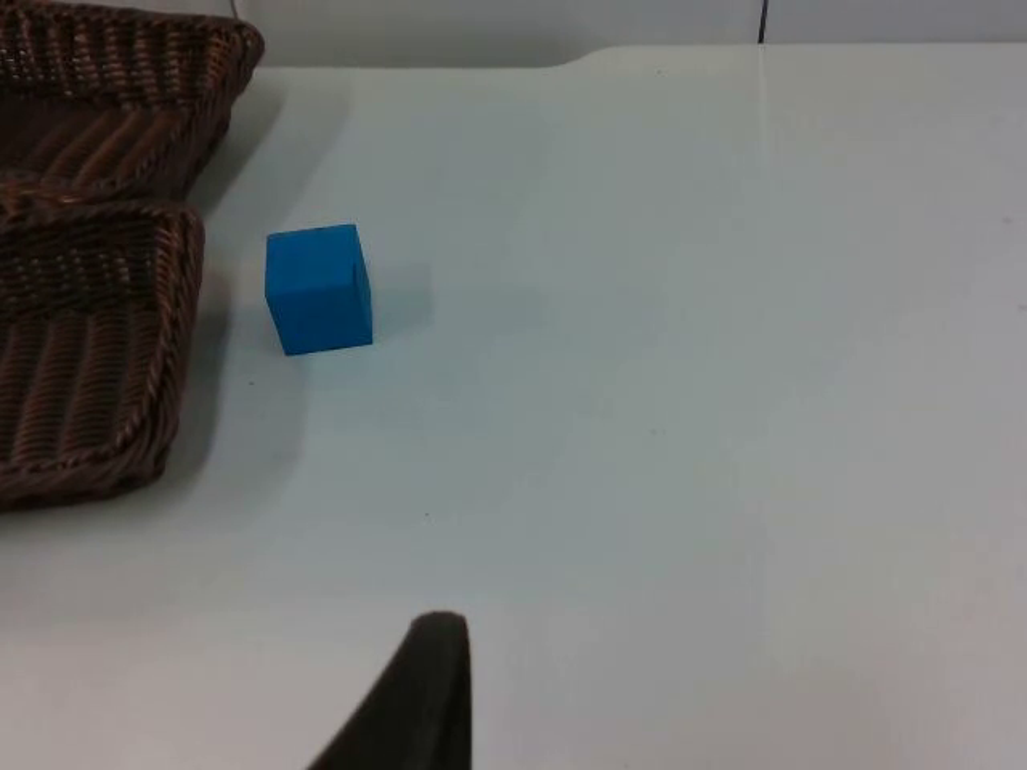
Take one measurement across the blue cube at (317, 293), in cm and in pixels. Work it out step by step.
True size ≈ 6.7 cm
Edge pixels: (310, 229), (324, 348)
Size in pixels = √((324 - 310)² + (348 - 229)²) = 120 px
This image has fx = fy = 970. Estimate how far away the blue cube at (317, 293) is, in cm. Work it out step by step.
Distance from the camera = focal length · true size / size in pixels = 970 · 6.7 / 120 = 54.2 cm
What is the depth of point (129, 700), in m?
0.43
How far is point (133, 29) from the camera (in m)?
0.69
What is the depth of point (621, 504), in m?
0.47
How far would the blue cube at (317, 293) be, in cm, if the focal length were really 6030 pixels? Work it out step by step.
Distance from the camera = focal length · true size / size in pixels = 6030 · 6.7 / 120 = 336.7 cm
